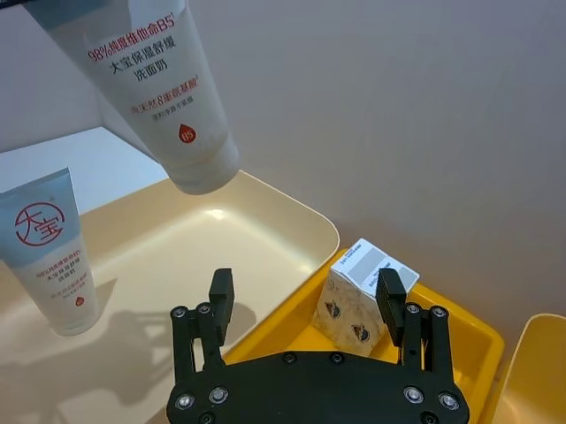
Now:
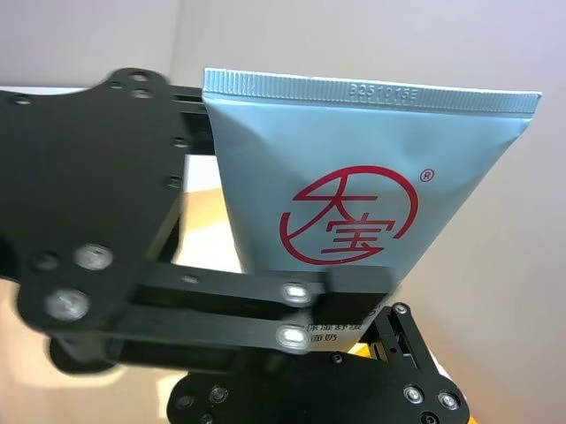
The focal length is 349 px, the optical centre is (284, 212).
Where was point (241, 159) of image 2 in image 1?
out of view
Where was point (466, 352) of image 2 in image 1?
[415, 240]
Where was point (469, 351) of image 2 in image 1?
[417, 238]
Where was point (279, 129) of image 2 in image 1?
out of view
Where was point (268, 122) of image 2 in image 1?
out of view
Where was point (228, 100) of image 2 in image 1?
out of view
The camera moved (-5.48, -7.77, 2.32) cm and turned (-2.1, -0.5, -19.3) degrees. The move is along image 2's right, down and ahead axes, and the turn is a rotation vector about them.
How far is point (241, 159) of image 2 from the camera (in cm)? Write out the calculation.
Same point in image 1: out of view, so can't triangulate
Depth by eye ≈ 8.8 cm
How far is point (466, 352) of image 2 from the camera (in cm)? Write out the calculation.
Same point in image 1: (415, 240)
Lens distortion: small
With the camera's turn undone = (415, 240) rotated by (2.1, 0.5, 19.3) degrees = (403, 270)
Parallax in y = 270 − 352 = -82 px
Pixels from centre = 270 − 212 = 58 px
Depth = (focal length × move down − pixels from centre × move ahead) ÷ parallax = (349 × (-7.77) − 58 × 2.32) ÷ (-82) = (-2711.73 − 134.56) ÷ (-82) = -2846.29 ÷ (-82) = 34.7 cm
